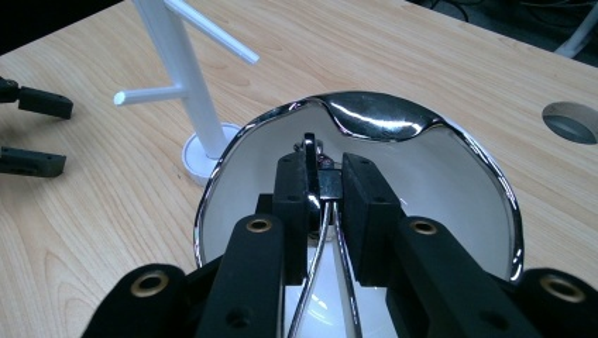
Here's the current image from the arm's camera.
Where along the depth axis is the spot at pixel [217, 28], counting from the camera, in cm? Number only.
15.8
Of the spot at pixel [240, 227] and the spot at pixel [413, 171], which one is farther from the camera?
spot at pixel [413, 171]
How far apart, point to point, are the spot at pixel [217, 28] and the spot at pixel [112, 54], in cm? Number only.
28.9
